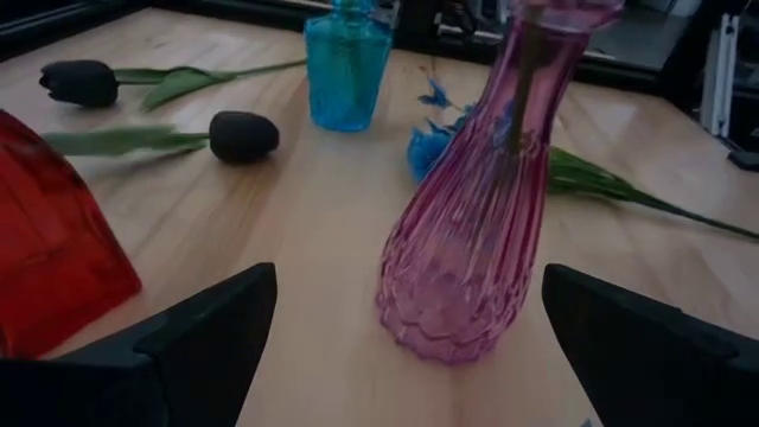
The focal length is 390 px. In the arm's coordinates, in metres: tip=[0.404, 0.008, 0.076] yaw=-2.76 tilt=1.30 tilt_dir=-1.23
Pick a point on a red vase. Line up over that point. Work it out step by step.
Red vase: pixel (52, 249)
Spot straight below the gripper: (379, 416)
Error right in the picture ≈ -0.129 m
Error up in the picture ≈ 0.029 m
Picture right, in the arm's axes = (cos(yaw), sin(yaw)) = (cos(-2.76), sin(-2.76)) = (-0.928, -0.372)
Picture up, in the arm's axes = (-sin(yaw), cos(yaw)) = (0.372, -0.928)
Move = error right × picture right + error up × picture up = -0.129 × (-0.928, -0.372) + 0.029 × (0.372, -0.928) = (0.131, 0.021) m
Goal = tip + move = (0.404, 0.008) + (0.131, 0.021) = (0.535, 0.029) m
Length of the move = √(0.131² + 0.021²) = 0.133 m
Lined up before moving (within 0.02 m)? 0.133 ≥ 0.02, so no
